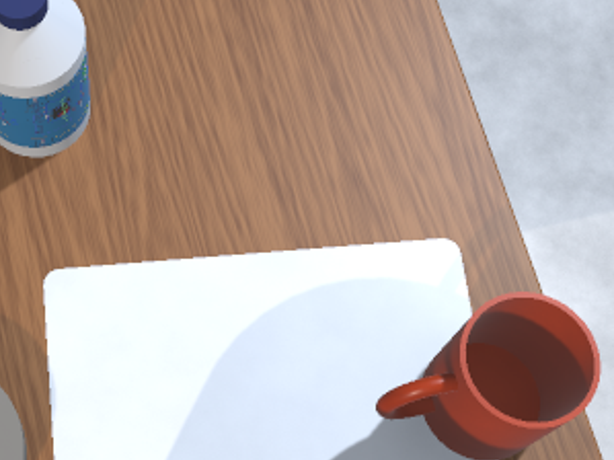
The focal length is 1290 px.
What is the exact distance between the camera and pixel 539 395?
0.769 metres

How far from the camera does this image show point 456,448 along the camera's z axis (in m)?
0.747

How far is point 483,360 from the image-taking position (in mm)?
772

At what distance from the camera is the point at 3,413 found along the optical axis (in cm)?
70.4

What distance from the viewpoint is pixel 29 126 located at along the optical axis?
739mm

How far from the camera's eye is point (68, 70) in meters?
0.699

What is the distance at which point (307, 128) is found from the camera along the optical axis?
2.666 ft

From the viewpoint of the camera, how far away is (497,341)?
30.23 inches

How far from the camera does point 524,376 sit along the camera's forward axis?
30.37 inches
